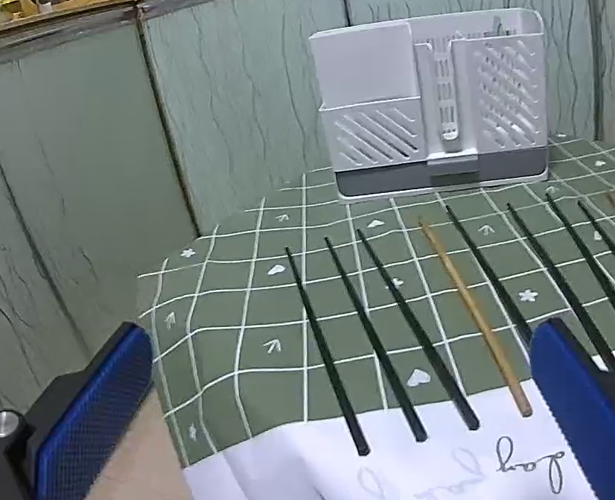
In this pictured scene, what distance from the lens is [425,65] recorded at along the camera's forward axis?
1.359 ft

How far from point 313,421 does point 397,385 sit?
57 millimetres

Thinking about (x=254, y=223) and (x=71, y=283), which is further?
(x=71, y=283)

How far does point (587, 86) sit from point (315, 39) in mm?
558

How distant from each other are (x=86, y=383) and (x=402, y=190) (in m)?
0.44

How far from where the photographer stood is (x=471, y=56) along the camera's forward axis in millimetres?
395

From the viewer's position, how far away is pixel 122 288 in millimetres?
859

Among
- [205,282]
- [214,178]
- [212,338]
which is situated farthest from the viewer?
[214,178]

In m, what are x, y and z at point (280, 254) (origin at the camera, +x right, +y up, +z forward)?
(-0.026, -0.004, 0.439)

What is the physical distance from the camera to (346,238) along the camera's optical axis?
0.44 meters

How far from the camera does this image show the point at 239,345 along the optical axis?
0.33 meters

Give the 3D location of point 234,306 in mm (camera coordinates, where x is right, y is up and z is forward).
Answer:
(-61, -48, 378)

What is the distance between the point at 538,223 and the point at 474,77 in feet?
0.51

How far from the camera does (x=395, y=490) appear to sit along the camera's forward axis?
0.704ft

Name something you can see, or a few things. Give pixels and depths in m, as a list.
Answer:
- white utensil holder (433,103): 0.432 m
- green checked cloth (266,305): 0.374 m

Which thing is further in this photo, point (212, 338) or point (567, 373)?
point (212, 338)

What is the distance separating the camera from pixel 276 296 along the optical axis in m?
0.38

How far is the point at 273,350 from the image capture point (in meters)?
0.33
